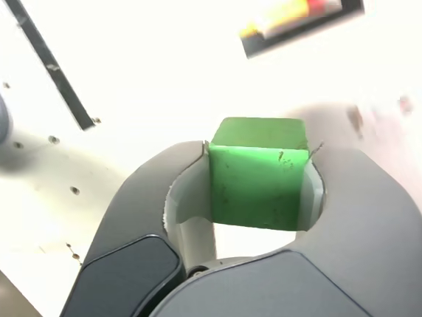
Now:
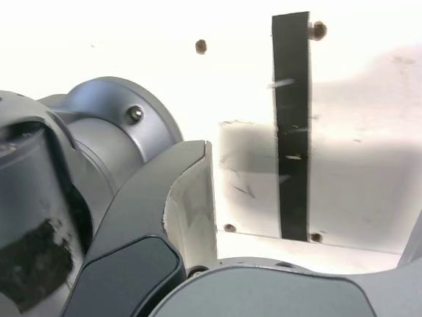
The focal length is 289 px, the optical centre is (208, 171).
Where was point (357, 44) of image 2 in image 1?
out of view
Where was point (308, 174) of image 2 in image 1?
[64, 73]
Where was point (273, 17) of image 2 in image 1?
out of view
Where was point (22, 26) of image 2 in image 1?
out of view
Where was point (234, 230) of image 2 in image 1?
[55, 139]
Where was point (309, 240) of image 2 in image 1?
[95, 124]
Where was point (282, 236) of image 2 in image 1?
[81, 129]
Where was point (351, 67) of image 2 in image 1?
out of view
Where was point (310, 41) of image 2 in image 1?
out of view
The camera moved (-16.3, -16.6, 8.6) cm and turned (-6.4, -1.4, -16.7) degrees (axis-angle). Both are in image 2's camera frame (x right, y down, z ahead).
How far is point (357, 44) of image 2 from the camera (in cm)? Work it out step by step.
Match in image 1: out of view, so can't triangulate
Depth by eye: about 14.3 cm
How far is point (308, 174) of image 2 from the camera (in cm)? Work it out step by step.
Match in image 1: (64, 73)
Lens distortion: small
Corrected for the turn = (64, 73) rotated by (6.4, 1.4, 16.7) degrees = (105, -2)
Parallax in x = 105 - 308 = -203 px
Pixels from centre = 105 - 208 = -103 px
Depth = (focal length * move right - pixels from centre * move ahead) / parallax = (289 * (-16.3) - (-103) * 8.6) / (-203) = (-4710.7 - (-885.8)) / (-203) = -3824.9 / (-203) = 18.8 cm
